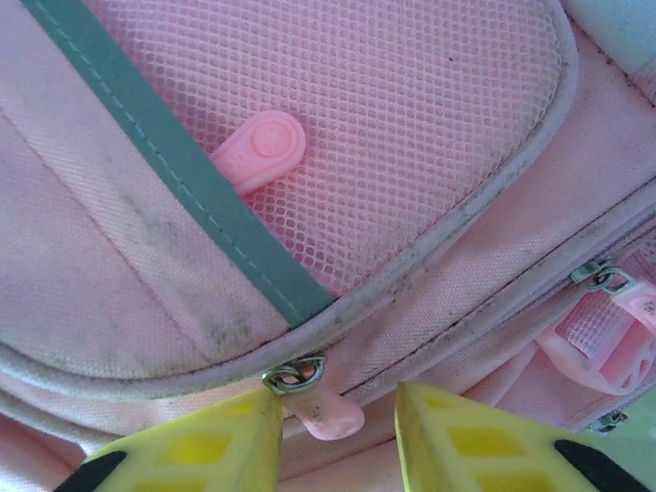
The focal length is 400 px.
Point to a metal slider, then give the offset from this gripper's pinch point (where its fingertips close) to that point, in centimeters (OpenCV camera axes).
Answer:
[295,374], offset (-0.9, -1.2, -1.6)

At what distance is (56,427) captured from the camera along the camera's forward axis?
0.10 m

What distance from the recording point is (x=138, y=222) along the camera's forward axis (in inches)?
2.87

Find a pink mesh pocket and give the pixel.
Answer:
(431, 123)

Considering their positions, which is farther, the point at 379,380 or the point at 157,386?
the point at 379,380

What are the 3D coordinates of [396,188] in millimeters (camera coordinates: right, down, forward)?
(13, -12, 79)

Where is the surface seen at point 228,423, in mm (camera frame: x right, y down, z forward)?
(-19, 32, 72)

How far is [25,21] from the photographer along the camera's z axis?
0.08m

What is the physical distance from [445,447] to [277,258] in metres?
0.04

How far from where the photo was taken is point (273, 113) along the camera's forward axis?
80 mm

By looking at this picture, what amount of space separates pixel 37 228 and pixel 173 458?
0.05m

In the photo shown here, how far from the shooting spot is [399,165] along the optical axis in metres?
0.08

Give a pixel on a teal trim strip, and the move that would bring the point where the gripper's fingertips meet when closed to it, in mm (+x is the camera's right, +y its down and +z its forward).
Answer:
[175,149], offset (-31, -55, -18)

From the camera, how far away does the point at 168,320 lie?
0.239 feet

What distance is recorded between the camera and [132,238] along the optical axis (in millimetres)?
73

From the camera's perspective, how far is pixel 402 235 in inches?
3.05
